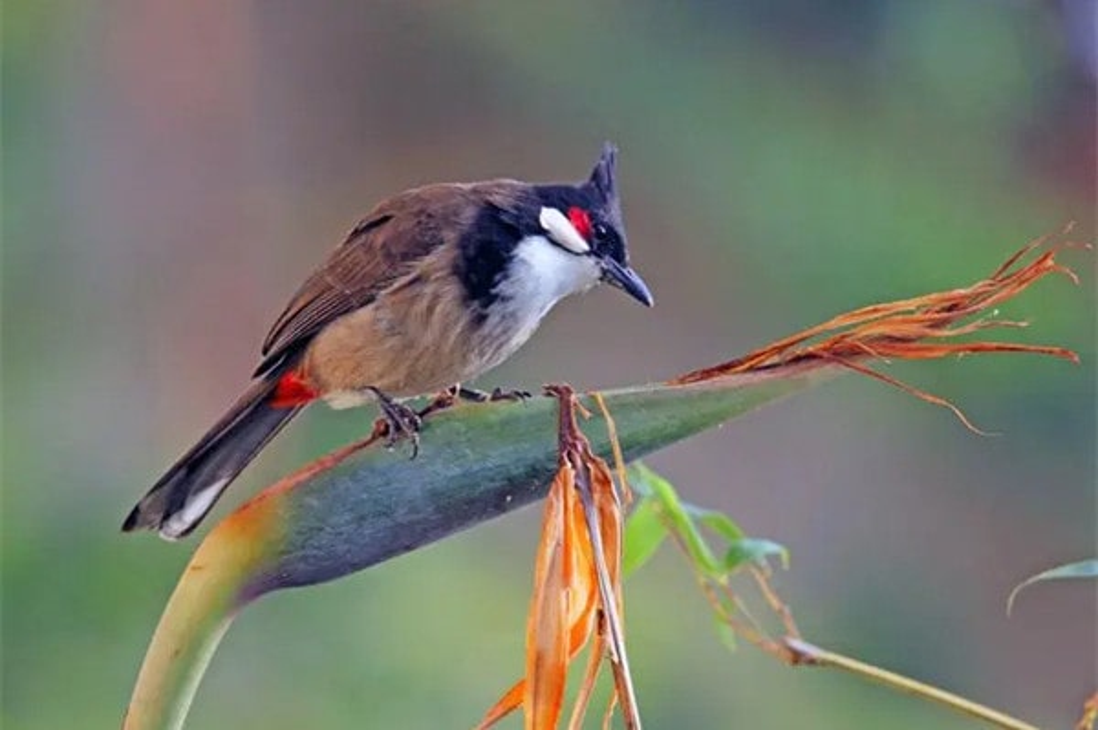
With the gripper opened to 0.042 m, will the bird fit between the fingers? Reply YES or NO.
NO

What's the distance from my viewpoint to the bird, in m? Reply in plain English.
The distance between the camera and the bird comes out to 0.645 m.

Give the true size of the bird along its longest axis. [m] Reply in plain English.
The maximum extent of the bird is roughly 0.182 m.

